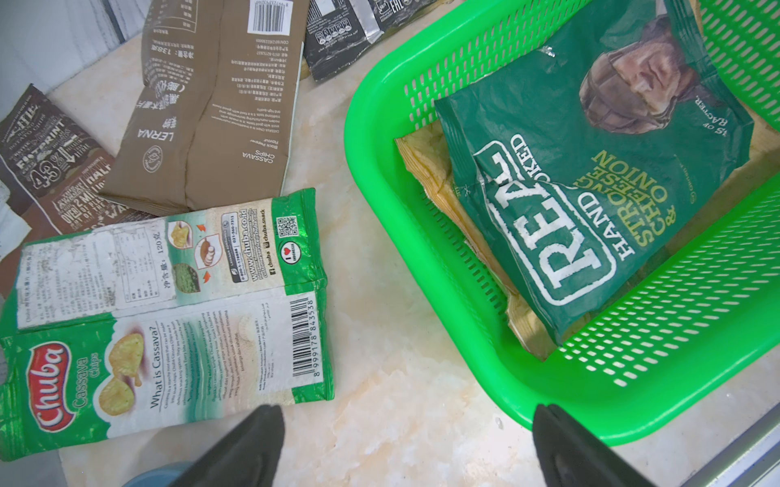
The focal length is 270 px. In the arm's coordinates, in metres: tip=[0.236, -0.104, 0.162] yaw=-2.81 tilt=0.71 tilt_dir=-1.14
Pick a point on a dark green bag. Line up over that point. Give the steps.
Dark green bag: pixel (592, 201)
Going straight down, the gripper lands at: (411, 358)
Error right in the picture ≈ 0.129 m
Error up in the picture ≈ 0.105 m
Picture right, in the arm's axes = (cos(yaw), sin(yaw)) = (cos(-2.81), sin(-2.81)) = (-0.946, -0.326)
Picture up, in the arm's axes = (-sin(yaw), cos(yaw)) = (0.326, -0.946)
Move = error right × picture right + error up × picture up = 0.129 × (-0.946, -0.326) + 0.105 × (0.326, -0.946) = (-0.088, -0.141) m
Target = tip + move = (0.236, -0.104) + (-0.088, -0.141) = (0.148, -0.245) m
Length of the move = √((-0.088)² + (-0.141)²) = 0.166 m
Lined up before the move (within 0.02 m)? 0.166 ≥ 0.02, so no
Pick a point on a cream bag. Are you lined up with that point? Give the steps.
Cream bag: pixel (425, 165)
Going straight down, the gripper lands at: (411, 358)
Error right in the picture ≈ 0.015 m
Error up in the picture ≈ 0.146 m
Picture right, in the arm's axes = (cos(yaw), sin(yaw)) = (cos(-2.81), sin(-2.81)) = (-0.946, -0.326)
Picture up, in the arm's axes = (-sin(yaw), cos(yaw)) = (0.326, -0.946)
Move = error right × picture right + error up × picture up = 0.015 × (-0.946, -0.326) + 0.146 × (0.326, -0.946) = (0.033, -0.143) m
Target = tip + move = (0.236, -0.104) + (0.033, -0.143) = (0.269, -0.247) m
Length of the move = √(0.033² + (-0.143)²) = 0.147 m
Lined up (within 0.02 m)? 0.147 ≥ 0.02, so no
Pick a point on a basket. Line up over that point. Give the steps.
Basket: pixel (561, 392)
Going straight down, the gripper lands at: (411, 358)
Error right in the picture ≈ 0.092 m
Error up in the picture ≈ -0.010 m
Picture right, in the arm's axes = (cos(yaw), sin(yaw)) = (cos(-2.81), sin(-2.81)) = (-0.946, -0.326)
Picture up, in the arm's axes = (-sin(yaw), cos(yaw)) = (0.326, -0.946)
Move = error right × picture right + error up × picture up = 0.092 × (-0.946, -0.326) + (-0.010) × (0.326, -0.946) = (-0.090, -0.021) m
Target = tip + move = (0.236, -0.104) + (-0.090, -0.021) = (0.146, -0.125) m
Length of the move = √((-0.090)² + (-0.021)²) = 0.092 m
Lined up before the move (within 0.02 m)? 0.092 ≥ 0.02, so no
